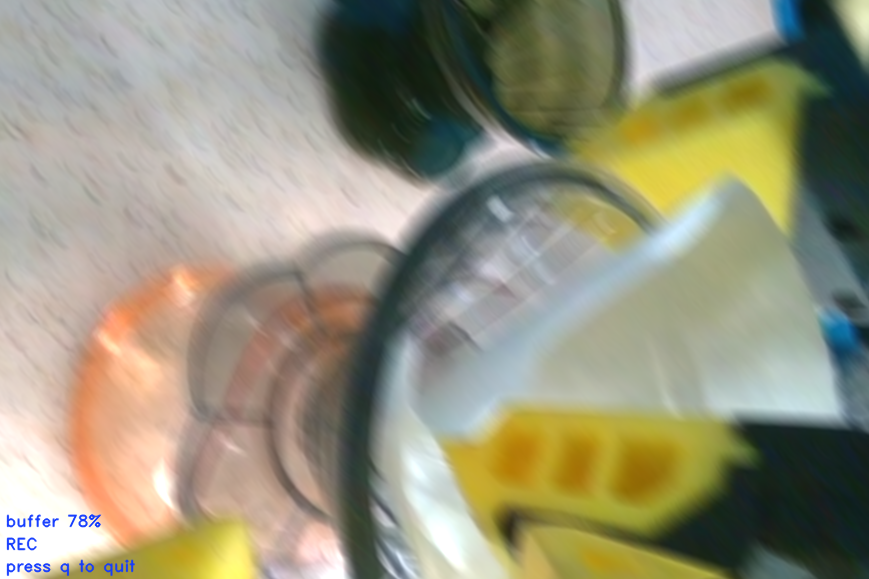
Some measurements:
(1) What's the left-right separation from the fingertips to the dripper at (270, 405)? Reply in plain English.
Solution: Should be 0.027 m to the left.
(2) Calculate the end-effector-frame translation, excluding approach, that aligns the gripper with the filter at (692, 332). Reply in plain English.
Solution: Go 0.054 m to the right and 0.008 m up.
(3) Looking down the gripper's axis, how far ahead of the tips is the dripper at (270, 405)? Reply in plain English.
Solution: Approx. 0.074 m.
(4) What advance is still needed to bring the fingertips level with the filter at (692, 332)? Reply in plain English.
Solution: That'd be 0.045 m.
